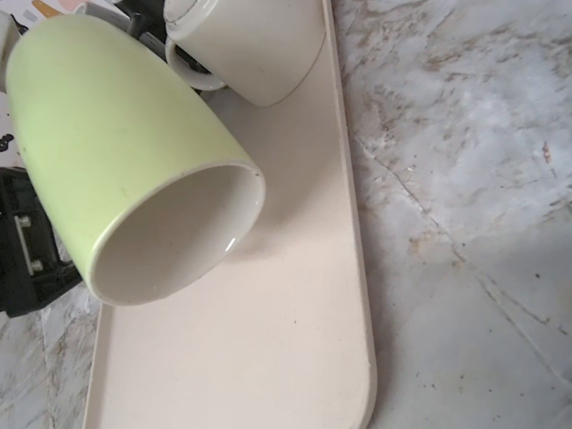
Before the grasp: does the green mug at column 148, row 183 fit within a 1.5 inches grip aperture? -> No.
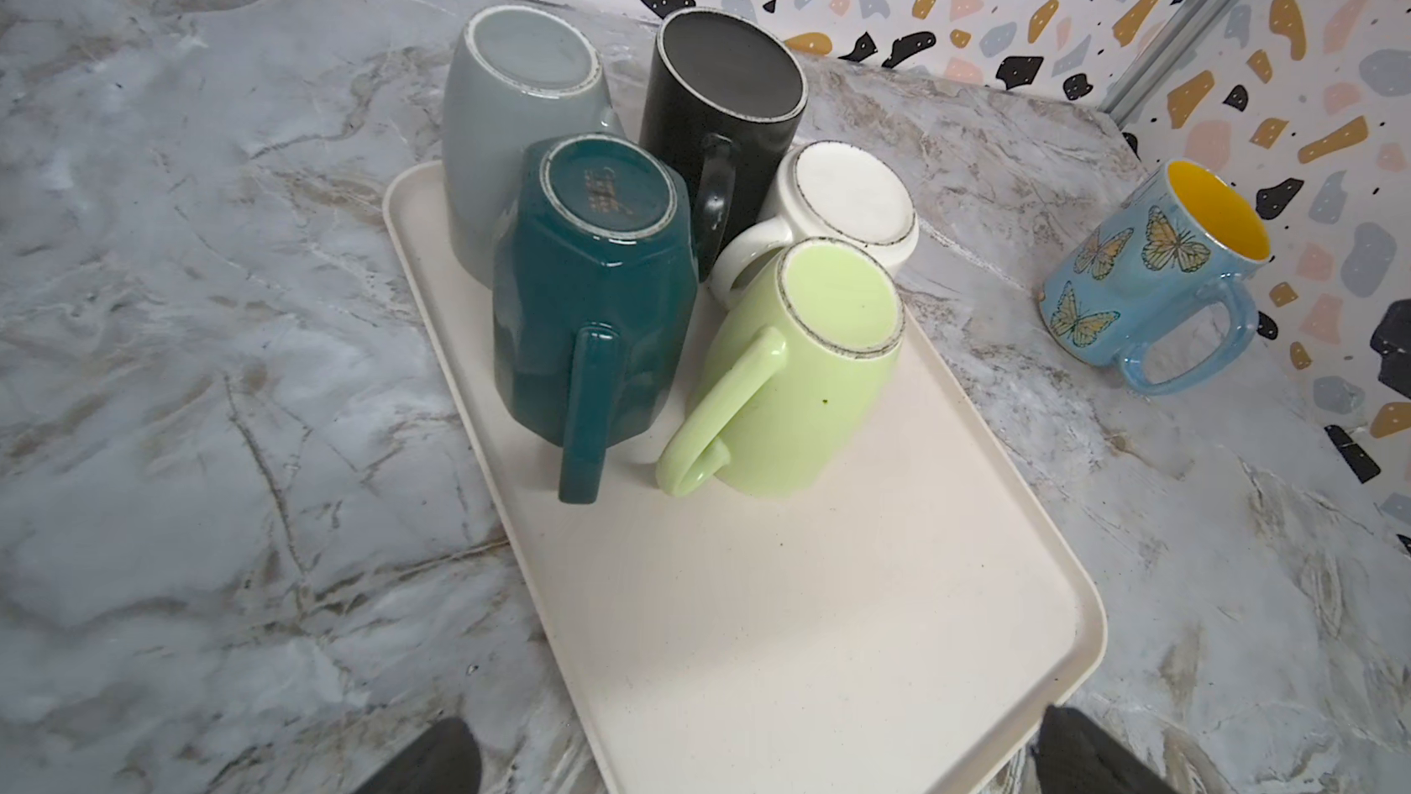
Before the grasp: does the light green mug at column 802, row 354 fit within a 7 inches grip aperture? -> Yes.
